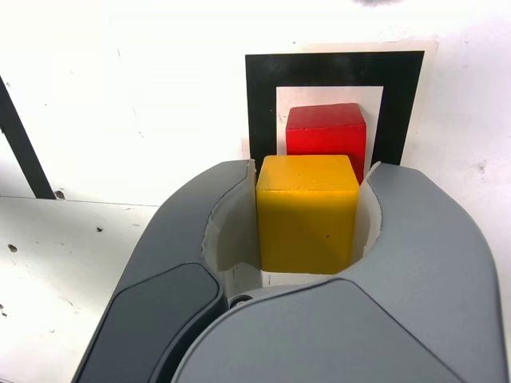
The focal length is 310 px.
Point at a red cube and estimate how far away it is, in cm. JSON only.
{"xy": [326, 130], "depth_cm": 15.3}
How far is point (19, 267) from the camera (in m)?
0.321
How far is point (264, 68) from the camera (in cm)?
18.2
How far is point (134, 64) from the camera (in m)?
0.192
